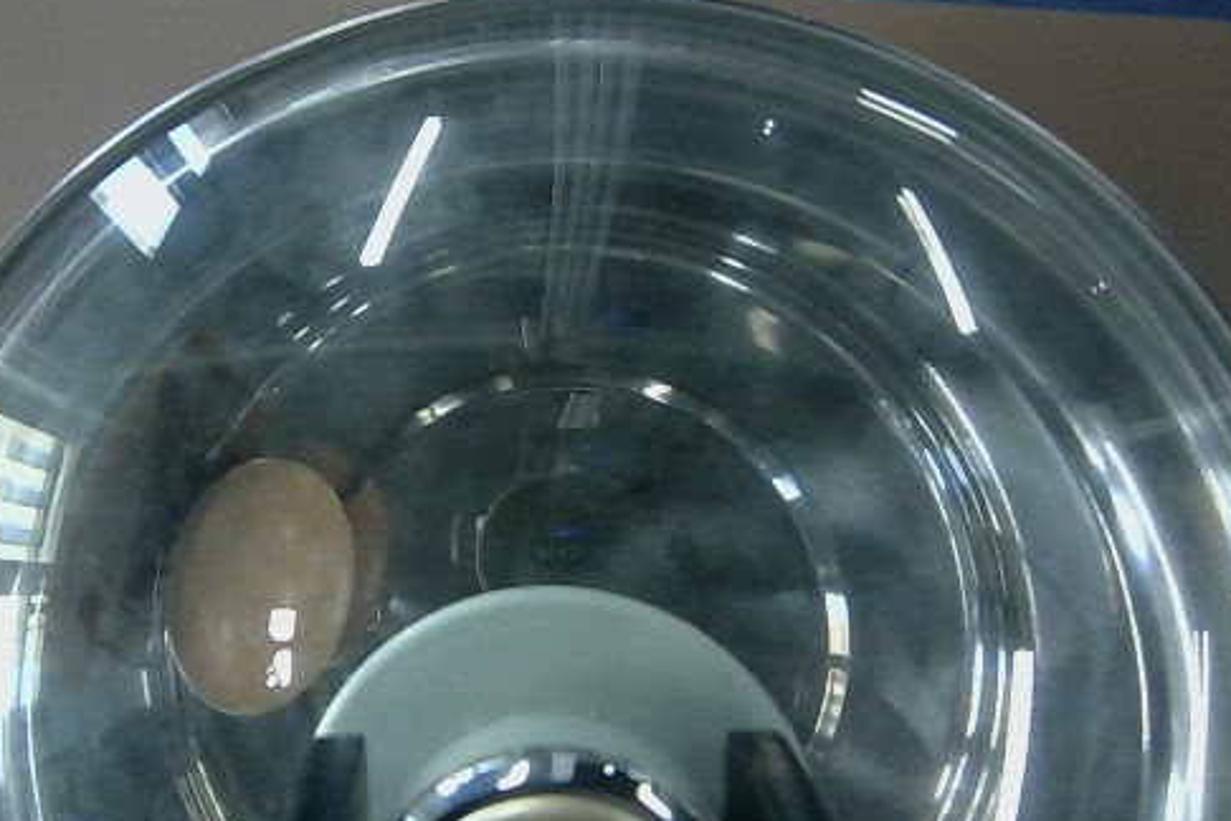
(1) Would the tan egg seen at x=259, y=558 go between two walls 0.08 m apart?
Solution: yes
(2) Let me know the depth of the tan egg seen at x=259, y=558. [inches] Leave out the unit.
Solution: 10.1
